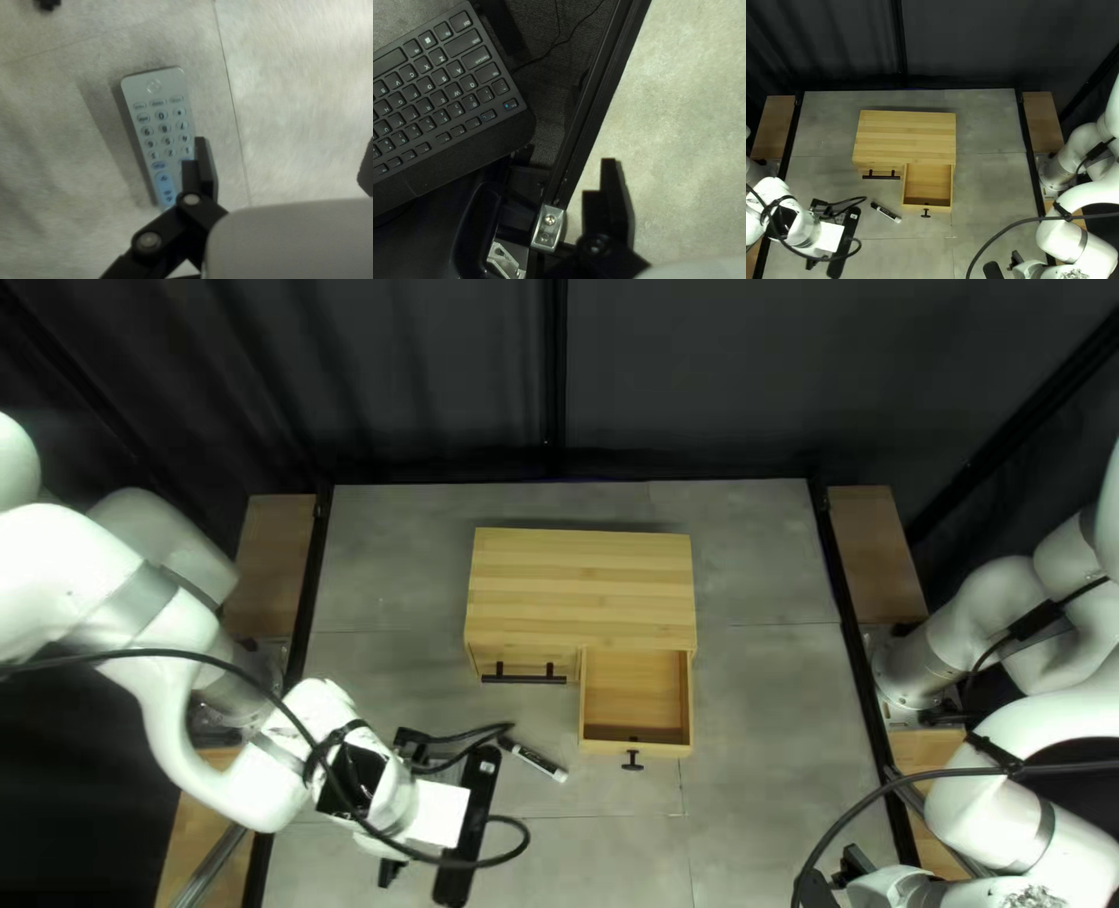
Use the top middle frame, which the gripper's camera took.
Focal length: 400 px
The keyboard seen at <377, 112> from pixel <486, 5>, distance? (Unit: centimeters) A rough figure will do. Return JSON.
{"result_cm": 71}
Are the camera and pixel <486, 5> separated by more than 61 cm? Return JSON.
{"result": true}
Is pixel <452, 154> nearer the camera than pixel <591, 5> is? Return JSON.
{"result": true}
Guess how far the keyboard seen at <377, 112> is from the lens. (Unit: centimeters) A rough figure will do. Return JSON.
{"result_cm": 46}
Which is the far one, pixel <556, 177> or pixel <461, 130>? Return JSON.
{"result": "pixel <461, 130>"}
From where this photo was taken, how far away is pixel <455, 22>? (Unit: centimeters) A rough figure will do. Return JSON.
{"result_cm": 42}
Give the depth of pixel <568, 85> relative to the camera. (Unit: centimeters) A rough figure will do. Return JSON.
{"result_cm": 120}
